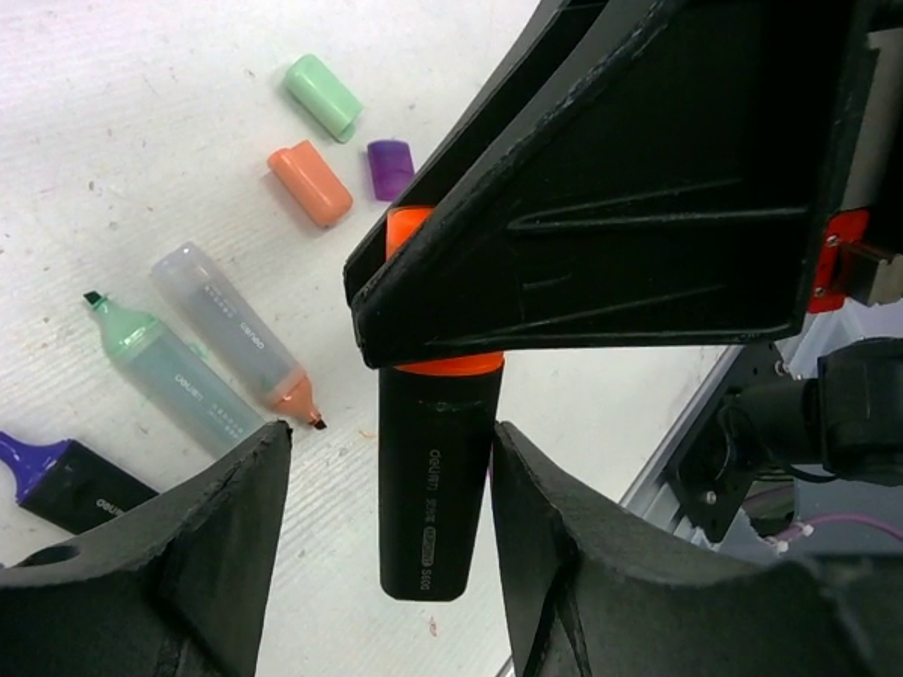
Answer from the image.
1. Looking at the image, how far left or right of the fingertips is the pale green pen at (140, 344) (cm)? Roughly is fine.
left 11
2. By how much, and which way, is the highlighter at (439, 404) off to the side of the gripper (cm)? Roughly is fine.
right 1
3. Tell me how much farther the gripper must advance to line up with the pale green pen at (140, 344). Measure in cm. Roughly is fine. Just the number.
7
